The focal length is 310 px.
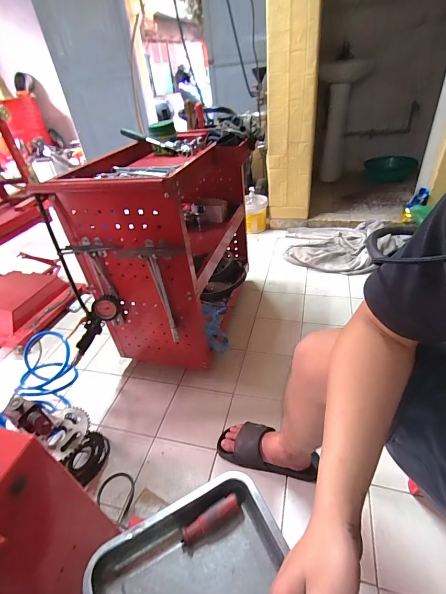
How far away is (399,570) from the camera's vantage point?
0.646 metres

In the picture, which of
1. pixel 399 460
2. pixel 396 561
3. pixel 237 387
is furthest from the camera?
pixel 237 387

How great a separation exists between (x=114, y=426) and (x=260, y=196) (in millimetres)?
1513

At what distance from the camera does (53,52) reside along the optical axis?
2067 mm

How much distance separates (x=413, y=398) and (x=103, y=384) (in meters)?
1.020

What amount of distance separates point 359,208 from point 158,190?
1.716 metres

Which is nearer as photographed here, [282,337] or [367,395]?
[367,395]

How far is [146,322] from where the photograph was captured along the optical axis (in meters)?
0.977

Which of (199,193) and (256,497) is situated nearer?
(256,497)

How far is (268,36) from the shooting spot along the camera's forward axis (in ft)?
4.718

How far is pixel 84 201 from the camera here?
0.766 metres

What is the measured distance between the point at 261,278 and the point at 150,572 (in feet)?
5.131

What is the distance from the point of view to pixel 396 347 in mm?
379

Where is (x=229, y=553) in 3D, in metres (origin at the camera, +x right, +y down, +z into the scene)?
(0.010, 0.413, 0.495)

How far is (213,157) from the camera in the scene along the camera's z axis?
3.095 feet

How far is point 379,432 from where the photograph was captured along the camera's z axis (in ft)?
1.131

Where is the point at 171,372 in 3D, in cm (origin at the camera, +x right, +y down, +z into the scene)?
(-18.2, 26.7, 108.6)

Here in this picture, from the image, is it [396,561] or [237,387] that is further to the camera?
[237,387]

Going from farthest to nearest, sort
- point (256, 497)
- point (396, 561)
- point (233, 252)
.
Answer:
point (233, 252) → point (396, 561) → point (256, 497)

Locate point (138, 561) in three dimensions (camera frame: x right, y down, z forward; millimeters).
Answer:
(-135, 426, 495)

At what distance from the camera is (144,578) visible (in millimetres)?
485

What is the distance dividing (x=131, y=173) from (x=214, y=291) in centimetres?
55.8

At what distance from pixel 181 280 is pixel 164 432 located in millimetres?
476
